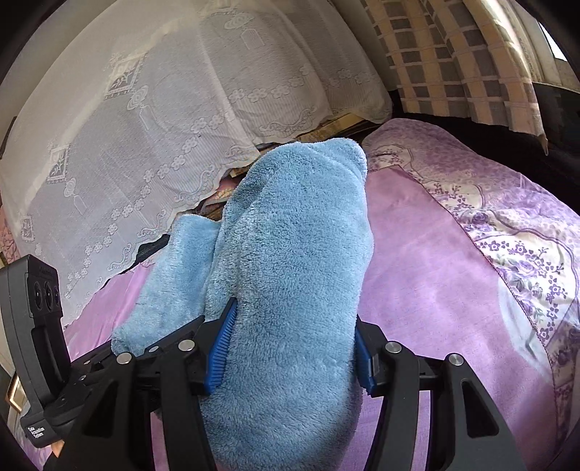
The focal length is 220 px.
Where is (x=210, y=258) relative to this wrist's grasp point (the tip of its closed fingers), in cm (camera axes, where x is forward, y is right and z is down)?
(3.9, -6.5, -2.7)

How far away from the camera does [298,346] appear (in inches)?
3.28

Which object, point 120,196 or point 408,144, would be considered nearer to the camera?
point 408,144

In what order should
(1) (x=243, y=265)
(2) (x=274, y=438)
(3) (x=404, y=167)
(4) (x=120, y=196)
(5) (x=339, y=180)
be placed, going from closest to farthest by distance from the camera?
(2) (x=274, y=438) → (1) (x=243, y=265) → (5) (x=339, y=180) → (3) (x=404, y=167) → (4) (x=120, y=196)

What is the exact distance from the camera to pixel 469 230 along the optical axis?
192 mm

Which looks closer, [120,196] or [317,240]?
[317,240]

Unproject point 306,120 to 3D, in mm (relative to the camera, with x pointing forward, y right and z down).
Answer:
(541, 40, -345)

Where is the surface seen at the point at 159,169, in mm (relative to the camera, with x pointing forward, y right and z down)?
(565, -401, -234)

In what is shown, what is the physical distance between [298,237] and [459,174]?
1.103ft

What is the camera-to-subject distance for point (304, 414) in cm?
6.9

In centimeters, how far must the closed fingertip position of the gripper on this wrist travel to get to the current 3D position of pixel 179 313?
8.0

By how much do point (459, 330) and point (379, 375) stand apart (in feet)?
0.394

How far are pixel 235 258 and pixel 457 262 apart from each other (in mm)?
204

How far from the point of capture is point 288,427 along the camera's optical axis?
6.5cm

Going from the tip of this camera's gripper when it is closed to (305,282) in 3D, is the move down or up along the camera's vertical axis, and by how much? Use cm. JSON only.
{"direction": "up", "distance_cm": 2.1}

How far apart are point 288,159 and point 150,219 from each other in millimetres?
692

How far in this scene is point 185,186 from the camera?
0.593 m

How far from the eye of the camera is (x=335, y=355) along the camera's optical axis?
83 millimetres

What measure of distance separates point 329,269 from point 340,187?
2.36 inches

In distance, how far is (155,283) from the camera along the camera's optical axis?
0.151 m

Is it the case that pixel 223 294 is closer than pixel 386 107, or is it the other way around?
pixel 223 294

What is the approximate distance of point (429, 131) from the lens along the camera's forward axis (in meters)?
0.374

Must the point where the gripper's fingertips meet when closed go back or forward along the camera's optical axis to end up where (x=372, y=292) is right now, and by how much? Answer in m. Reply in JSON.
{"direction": "forward", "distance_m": 0.073}

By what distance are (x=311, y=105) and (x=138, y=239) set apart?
2.383ft

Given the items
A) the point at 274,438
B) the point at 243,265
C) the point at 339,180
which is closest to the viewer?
the point at 274,438

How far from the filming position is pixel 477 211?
203 mm

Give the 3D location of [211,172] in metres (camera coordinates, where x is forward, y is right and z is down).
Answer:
(0.585, -0.227, -0.212)
